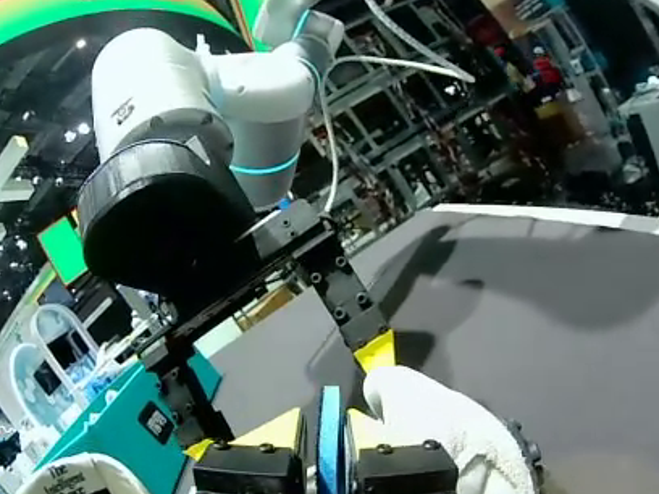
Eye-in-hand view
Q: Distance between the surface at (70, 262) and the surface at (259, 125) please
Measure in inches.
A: roughly 282.7 inches
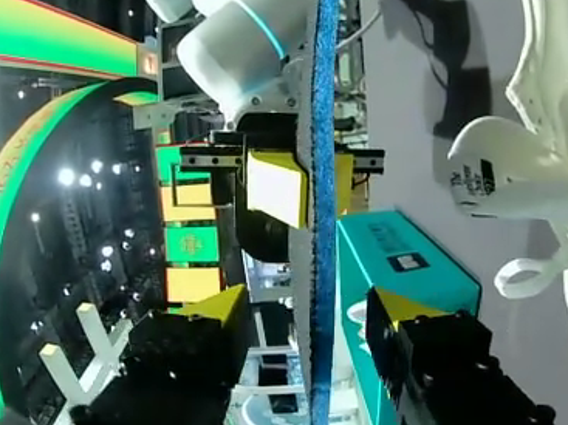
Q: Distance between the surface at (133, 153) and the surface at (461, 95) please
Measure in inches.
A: roughly 278.9 inches
